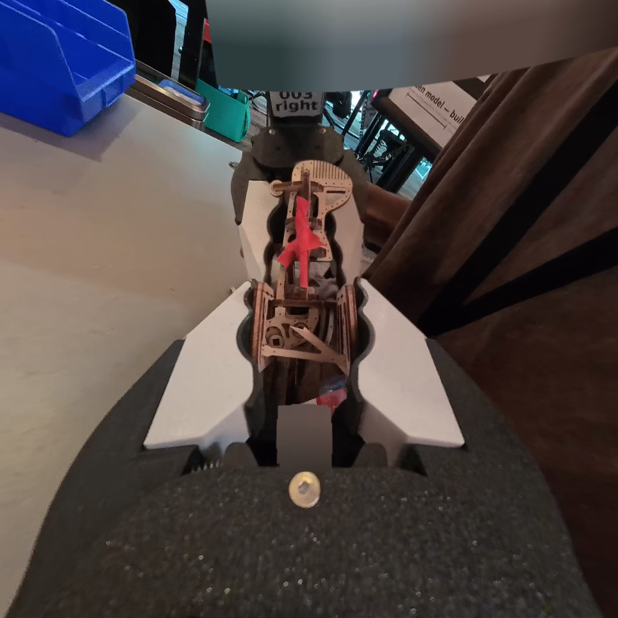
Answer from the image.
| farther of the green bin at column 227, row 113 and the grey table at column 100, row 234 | The green bin |
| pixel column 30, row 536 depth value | 12.7 cm |
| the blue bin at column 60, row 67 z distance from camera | 25.3 cm |
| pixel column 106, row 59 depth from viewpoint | 38.8 cm |
